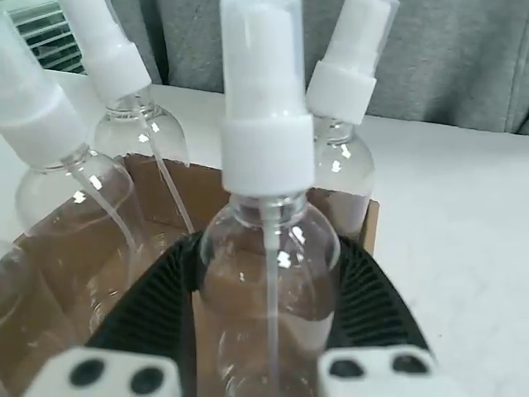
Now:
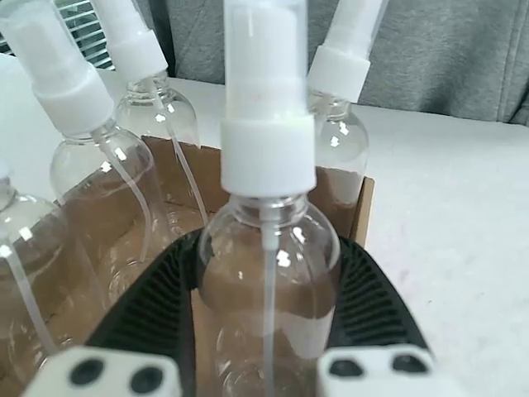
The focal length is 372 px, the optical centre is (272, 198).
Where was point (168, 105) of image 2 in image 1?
[152, 124]
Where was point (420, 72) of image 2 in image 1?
[424, 81]
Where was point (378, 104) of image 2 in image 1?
[380, 114]
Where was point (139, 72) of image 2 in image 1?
[119, 89]
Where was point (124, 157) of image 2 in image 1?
[100, 185]
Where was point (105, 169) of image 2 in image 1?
[78, 200]
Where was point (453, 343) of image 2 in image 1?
[465, 383]
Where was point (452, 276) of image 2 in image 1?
[462, 305]
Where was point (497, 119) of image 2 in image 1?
[504, 130]
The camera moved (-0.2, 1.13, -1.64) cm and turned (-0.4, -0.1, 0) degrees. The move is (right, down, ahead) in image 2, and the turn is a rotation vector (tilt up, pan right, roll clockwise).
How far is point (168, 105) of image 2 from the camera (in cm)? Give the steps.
Match in image 1: (152, 124)
Lens distortion: small
Without the rotation = (152, 124) rotated by (0.4, 0.1, 0) degrees = (153, 121)
Parallax in y = 121 - 105 = 16 px
Pixels from centre = 121 - 198 = -77 px
Depth = (focal length · move down - pixels from centre · move ahead) / parallax = (372 · 1.13 - (-77) · (-1.64)) / 16 = (420.36 - 126.28) / 16 = 294.08 / 16 = 18.4 cm
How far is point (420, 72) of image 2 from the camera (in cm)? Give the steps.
Match in image 1: (424, 81)
Lens distortion: small
Without the rotation = (424, 81) rotated by (0.4, 0.1, 0) degrees = (425, 78)
Parallax in y = 78 - 72 = 6 px, too small to triangulate
Depth ≈ 36.1 cm
